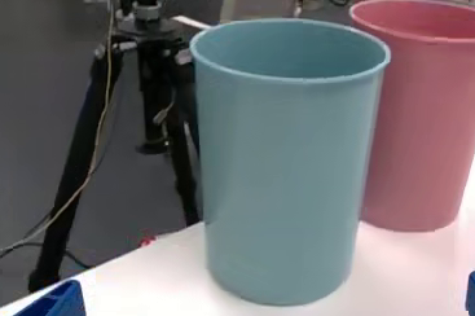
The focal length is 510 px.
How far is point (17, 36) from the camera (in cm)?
388.5
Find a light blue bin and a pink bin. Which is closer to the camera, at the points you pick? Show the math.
Light blue bin: at (289, 165), depth ≈ 38.3 cm
Pink bin: at (431, 113), depth ≈ 49.0 cm
Depths: 38.3 < 49.0
Closer: light blue bin
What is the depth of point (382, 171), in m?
0.54
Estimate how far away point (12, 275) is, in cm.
169.7
